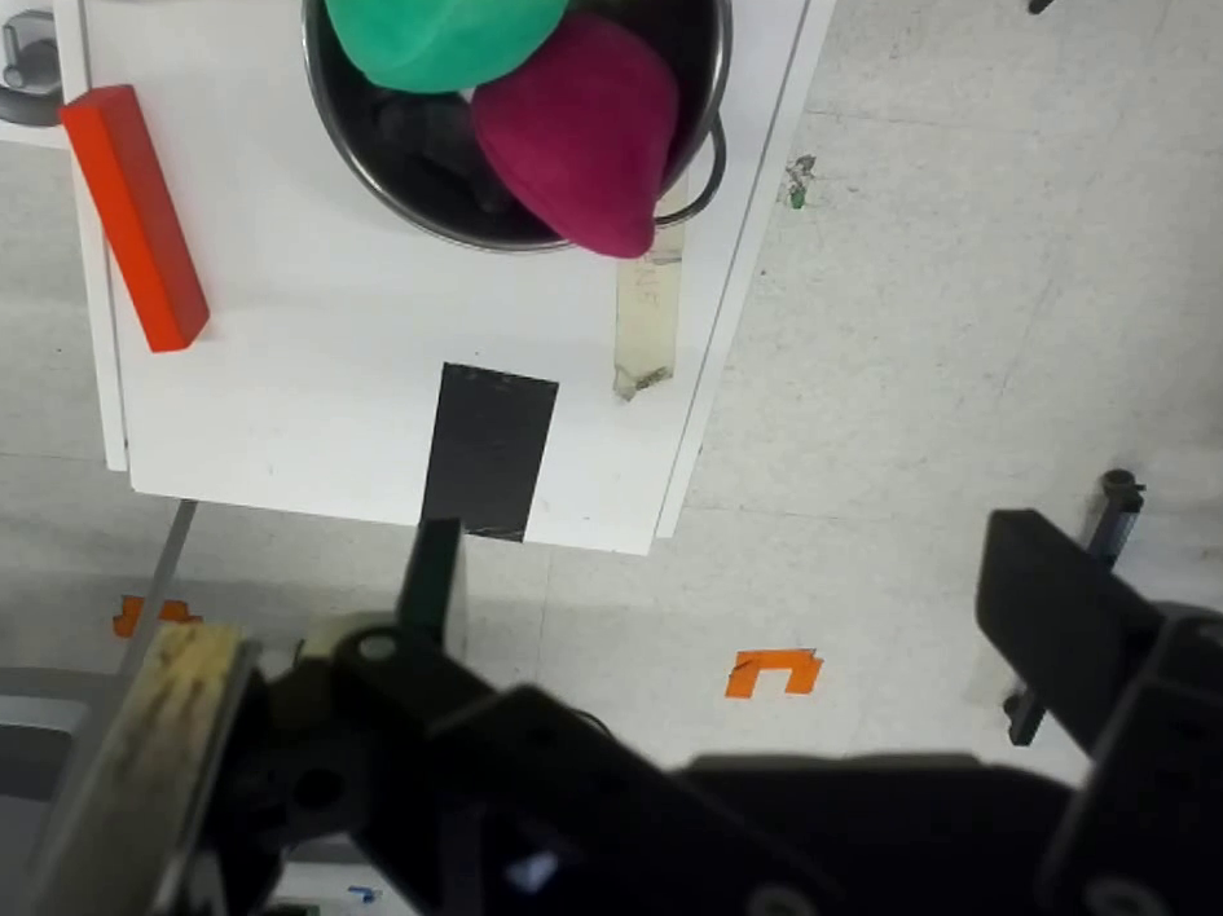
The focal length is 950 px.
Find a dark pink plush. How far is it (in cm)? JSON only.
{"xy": [577, 115], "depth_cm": 26.1}
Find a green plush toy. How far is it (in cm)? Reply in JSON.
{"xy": [434, 38], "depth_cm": 22.8}
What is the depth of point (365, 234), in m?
0.358
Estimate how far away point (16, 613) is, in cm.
153.1
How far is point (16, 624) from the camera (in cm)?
154.2
